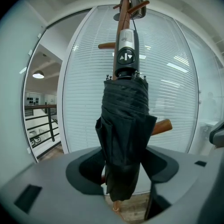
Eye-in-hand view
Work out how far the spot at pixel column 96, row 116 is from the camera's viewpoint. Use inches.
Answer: 16 inches
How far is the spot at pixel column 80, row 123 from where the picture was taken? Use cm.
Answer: 41 centimetres
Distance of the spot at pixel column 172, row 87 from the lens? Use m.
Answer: 0.32 metres
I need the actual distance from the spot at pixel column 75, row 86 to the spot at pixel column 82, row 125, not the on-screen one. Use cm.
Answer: 25 centimetres
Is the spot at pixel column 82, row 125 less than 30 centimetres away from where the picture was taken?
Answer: No
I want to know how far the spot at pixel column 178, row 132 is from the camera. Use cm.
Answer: 34 centimetres
